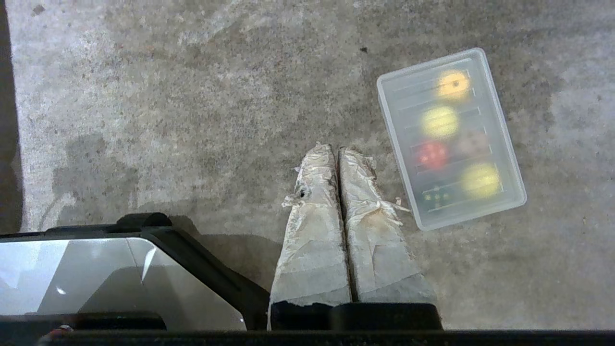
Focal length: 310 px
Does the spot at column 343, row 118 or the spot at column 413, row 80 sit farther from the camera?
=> spot at column 343, row 118
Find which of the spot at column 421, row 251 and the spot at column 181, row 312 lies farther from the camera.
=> spot at column 421, row 251
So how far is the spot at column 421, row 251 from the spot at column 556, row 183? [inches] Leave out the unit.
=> 11.5
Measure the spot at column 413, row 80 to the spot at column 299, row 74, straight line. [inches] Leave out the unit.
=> 8.6
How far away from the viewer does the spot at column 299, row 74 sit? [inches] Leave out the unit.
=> 24.0
